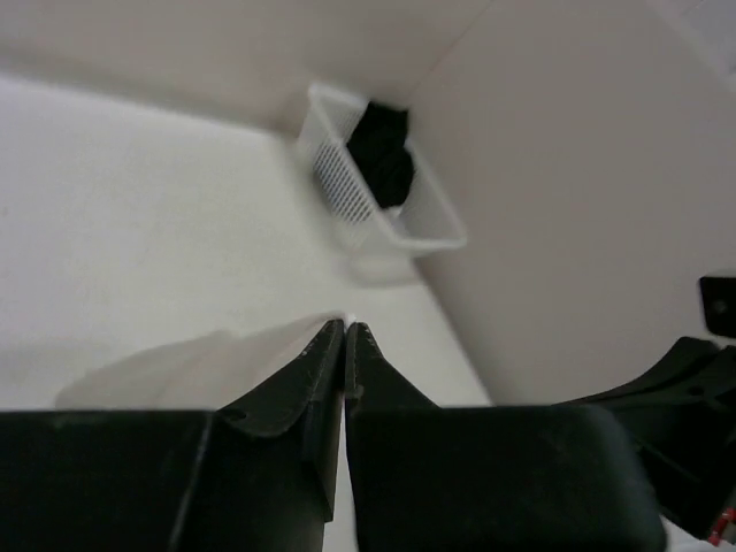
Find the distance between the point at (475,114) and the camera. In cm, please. ~83.9 cm
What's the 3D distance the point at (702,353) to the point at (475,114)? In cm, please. ~69.3 cm
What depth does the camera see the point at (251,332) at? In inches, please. ~20.0 in
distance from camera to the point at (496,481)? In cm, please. ~3.0 cm
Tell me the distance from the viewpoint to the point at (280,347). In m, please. ~0.523 m
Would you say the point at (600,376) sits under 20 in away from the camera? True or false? False
